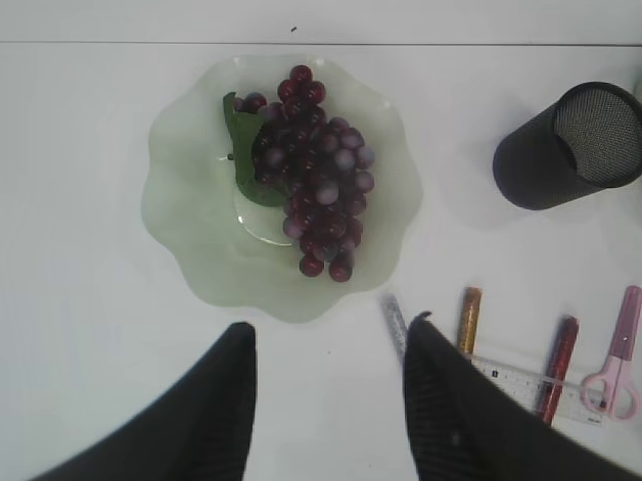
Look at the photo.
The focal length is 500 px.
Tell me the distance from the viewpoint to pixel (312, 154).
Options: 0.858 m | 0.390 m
0.390 m
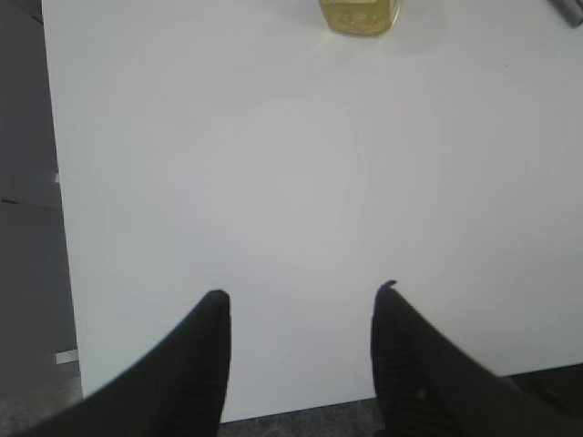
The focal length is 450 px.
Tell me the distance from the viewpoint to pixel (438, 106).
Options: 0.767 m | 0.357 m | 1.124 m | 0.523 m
0.357 m
